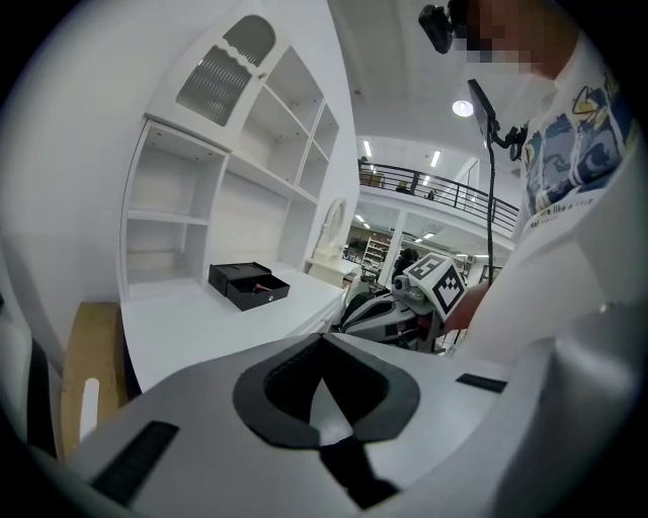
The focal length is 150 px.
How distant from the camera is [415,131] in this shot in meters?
3.192

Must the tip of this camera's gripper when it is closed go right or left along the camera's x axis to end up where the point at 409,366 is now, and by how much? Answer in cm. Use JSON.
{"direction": "right", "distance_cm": 3.4}

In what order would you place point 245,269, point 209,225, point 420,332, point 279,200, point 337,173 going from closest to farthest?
point 420,332 < point 209,225 < point 245,269 < point 279,200 < point 337,173

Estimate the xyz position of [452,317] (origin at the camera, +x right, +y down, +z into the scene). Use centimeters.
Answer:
(20.8, 9.1, 19.0)

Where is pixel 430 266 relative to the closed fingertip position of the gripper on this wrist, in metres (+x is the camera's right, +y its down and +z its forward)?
(0.156, -0.044, 0.089)

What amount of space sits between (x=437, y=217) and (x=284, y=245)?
4.252 metres

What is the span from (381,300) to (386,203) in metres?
4.461

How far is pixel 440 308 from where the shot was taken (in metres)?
0.169

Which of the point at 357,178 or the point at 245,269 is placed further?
the point at 357,178

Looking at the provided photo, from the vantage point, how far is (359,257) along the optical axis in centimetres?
520.9

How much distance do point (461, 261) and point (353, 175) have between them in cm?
439.5

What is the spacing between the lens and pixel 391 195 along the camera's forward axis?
12.690 ft

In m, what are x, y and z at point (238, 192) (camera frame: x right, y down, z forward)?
(-0.444, -0.365, 0.728)

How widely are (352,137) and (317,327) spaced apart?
2252 millimetres

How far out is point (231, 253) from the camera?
81.1cm

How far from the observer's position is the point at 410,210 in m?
3.732

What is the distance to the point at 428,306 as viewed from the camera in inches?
7.02

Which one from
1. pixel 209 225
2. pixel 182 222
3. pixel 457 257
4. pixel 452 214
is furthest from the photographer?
pixel 457 257

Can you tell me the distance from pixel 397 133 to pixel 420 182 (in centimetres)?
169.8

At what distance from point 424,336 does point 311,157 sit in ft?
3.774

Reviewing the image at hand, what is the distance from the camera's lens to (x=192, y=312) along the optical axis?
1.189 ft

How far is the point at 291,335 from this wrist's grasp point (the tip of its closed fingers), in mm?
401

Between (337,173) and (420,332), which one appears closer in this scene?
(420,332)

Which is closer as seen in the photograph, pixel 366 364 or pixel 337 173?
pixel 366 364

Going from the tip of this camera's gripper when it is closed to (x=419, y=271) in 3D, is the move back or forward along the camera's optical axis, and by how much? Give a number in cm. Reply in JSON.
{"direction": "forward", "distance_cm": 10.3}

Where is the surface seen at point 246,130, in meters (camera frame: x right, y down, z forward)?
(-0.383, -0.673, 0.599)

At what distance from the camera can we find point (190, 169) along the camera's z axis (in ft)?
1.531
